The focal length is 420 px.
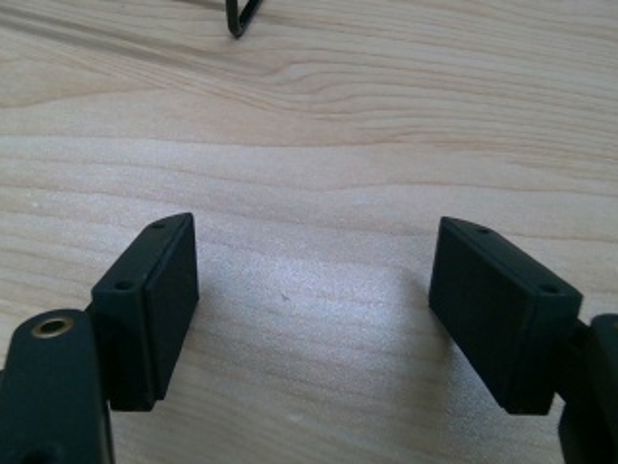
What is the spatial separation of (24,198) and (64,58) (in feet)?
0.20

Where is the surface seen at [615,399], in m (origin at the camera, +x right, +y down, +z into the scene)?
(0.038, 0.021, 0.055)

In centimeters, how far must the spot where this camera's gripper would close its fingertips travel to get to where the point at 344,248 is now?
0.9

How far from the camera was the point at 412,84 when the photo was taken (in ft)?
0.48

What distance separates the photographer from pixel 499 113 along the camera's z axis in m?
0.14

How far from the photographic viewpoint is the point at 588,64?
0.16 m

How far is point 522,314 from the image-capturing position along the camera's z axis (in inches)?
2.69

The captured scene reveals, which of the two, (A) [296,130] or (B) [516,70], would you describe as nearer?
(A) [296,130]

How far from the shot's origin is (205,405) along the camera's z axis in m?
0.09

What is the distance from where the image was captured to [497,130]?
0.14m

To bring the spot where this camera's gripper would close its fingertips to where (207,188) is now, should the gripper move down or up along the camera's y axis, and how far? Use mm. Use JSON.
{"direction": "up", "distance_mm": 19}

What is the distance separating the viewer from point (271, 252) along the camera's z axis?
112mm

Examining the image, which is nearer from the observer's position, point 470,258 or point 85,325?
point 85,325

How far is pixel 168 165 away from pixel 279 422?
3.09 inches

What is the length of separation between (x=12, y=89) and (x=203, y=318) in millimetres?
107

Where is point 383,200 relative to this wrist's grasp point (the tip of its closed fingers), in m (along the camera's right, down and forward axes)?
(0.020, -0.016, 0.011)

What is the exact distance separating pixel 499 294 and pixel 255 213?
67 mm

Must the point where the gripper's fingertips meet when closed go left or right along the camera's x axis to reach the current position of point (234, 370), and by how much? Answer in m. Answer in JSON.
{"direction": "left", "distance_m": 0.019}

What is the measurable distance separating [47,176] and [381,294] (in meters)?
0.10

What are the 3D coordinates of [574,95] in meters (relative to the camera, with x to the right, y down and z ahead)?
(0.091, -0.047, 0.150)

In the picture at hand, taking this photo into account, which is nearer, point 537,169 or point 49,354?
point 49,354

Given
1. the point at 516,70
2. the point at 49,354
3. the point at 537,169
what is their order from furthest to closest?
the point at 516,70
the point at 537,169
the point at 49,354

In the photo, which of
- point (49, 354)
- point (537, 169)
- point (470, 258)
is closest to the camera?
point (49, 354)

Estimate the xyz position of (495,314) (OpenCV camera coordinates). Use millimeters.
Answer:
(32, 14, 75)

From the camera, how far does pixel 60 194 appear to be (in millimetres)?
117

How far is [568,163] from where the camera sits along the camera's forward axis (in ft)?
0.44

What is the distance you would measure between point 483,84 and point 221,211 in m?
0.10
